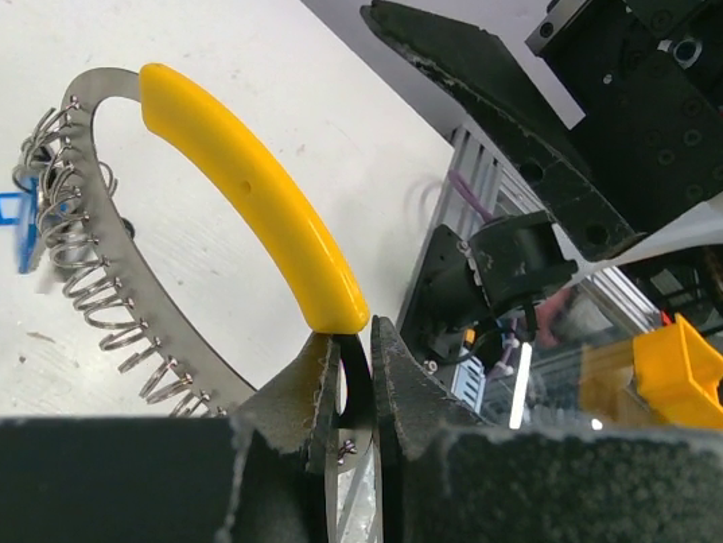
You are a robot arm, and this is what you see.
The z-distance from the camera to the surface at <704, 39> is 0.175 m.
The depth of the surface at <18, 124> is 0.361 m.
From the surface at <167, 522> to the surface at <444, 350> it is 0.499 m.
The actual distance between the surface at <66, 7> and the surface at <18, 124> is close to 0.126 m.
The surface at <167, 522> appears at a camera distance of 0.034 m.
The depth of the surface at <349, 349> is 0.121 m.
